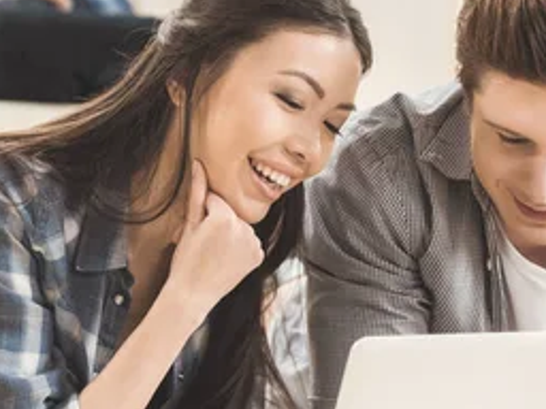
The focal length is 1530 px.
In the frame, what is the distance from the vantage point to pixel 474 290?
149 cm

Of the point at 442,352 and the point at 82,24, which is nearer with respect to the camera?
the point at 442,352

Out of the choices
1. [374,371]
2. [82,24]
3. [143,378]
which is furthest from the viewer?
[82,24]

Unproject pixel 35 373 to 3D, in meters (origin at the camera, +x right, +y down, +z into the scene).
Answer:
(-0.21, 0.15, 1.33)

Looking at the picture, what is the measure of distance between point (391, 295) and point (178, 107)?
0.27 meters

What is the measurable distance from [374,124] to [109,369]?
0.37 m

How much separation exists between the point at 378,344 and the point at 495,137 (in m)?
0.37

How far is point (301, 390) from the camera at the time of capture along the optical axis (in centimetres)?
167

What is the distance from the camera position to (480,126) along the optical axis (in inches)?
54.2

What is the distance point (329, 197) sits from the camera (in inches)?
59.2

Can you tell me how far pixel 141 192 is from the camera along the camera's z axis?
56.3 inches

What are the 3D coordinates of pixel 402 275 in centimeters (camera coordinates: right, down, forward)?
(12, 7, 149)

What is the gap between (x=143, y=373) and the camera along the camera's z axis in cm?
132

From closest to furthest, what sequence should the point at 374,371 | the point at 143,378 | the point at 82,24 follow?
the point at 374,371, the point at 143,378, the point at 82,24

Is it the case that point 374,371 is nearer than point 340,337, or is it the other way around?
point 374,371

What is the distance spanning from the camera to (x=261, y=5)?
1.38 meters

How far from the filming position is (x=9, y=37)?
317 cm

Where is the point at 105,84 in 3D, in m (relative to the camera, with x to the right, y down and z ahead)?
(-0.36, -0.26, 3.25)

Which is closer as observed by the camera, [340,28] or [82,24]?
[340,28]

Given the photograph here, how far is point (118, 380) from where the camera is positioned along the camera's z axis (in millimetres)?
1327

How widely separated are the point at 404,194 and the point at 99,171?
0.96ft

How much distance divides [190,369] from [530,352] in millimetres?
511

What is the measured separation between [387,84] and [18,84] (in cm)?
92
